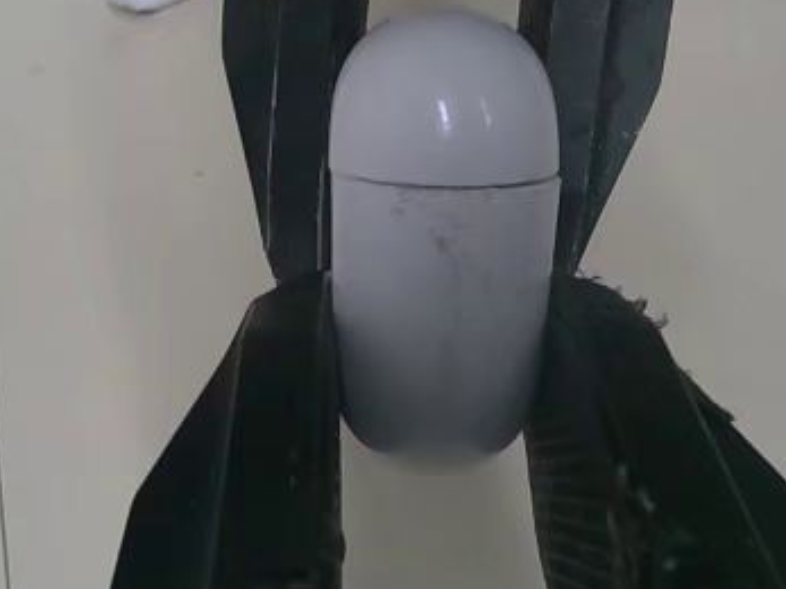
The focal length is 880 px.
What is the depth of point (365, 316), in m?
0.08
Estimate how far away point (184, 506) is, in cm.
6.4
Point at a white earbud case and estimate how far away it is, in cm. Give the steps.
Location: (442, 254)
Edges: (442, 12), (450, 456)
Span in pixels = sqrt((450 - 442)^2 + (456 - 12)^2) = 444 px
Real span: about 4.1 cm
Distance from the camera = focal length * real span / span in pixels = 880 * 4.1 / 444 = 8.1 cm
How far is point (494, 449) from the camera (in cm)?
8.2
